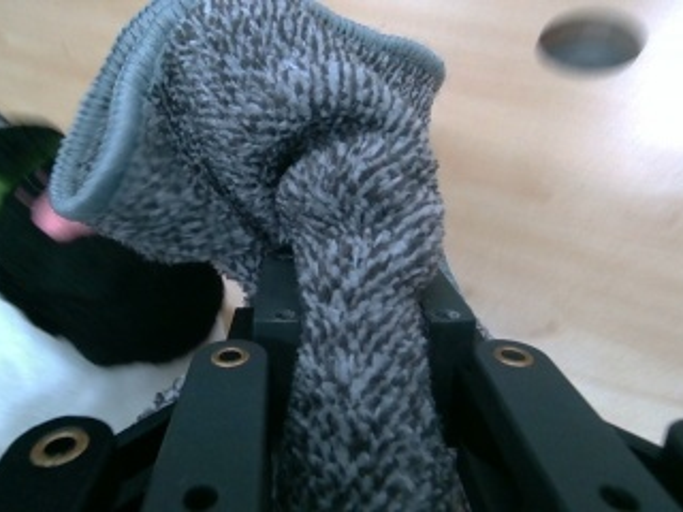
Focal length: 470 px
Find out if the point at (216, 395) is farther than 2.5 cm from the camera
Return a boolean.
True

Find out if the point at (511, 333) is farther than 10 cm from the camera
Return a boolean.
True

Find out if the point at (410, 220) is farther than 5.6 cm from the camera
Return a boolean.
True

Find out if the point at (479, 363) is farther than 4.4 cm from the camera
Return a boolean.
True

Find out if the point at (622, 344) is farther than 11 cm from the camera
Return a boolean.
True

Find out if the point at (344, 163) is farther than 10 cm from the camera
Return a boolean.
False

Tell me the distance from the camera to the point at (457, 254).
19.9 cm.

